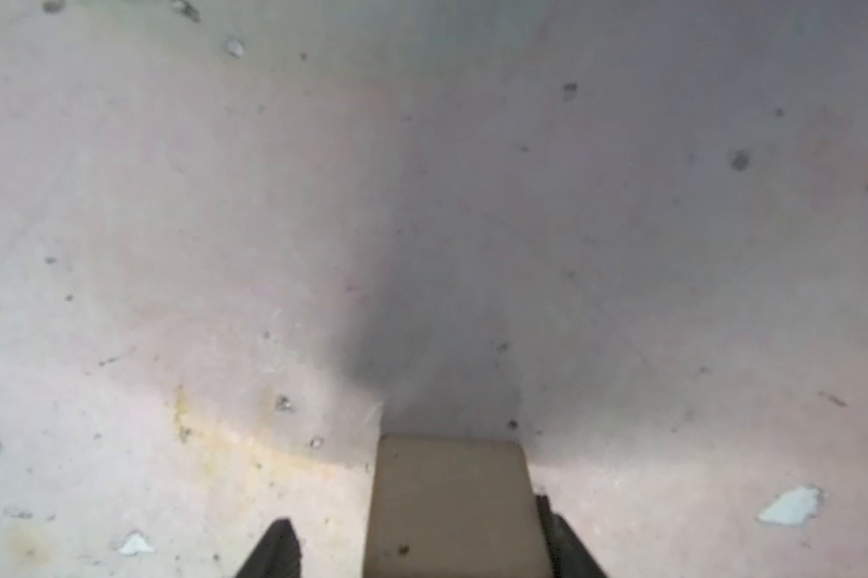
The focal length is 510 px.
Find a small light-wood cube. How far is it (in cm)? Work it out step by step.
Location: (456, 560)
Endpoints: (364, 559), (551, 569)
Apparent size = sqrt((551 - 364)^2 + (569 - 559)^2) = 187 px
Physical size ≈ 2.8 cm
Depth = focal length * physical size / apparent size = 510 * 2.8 / 187 = 7.6 cm
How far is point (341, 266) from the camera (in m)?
0.095
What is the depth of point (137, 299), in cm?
9.9
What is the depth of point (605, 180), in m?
0.087
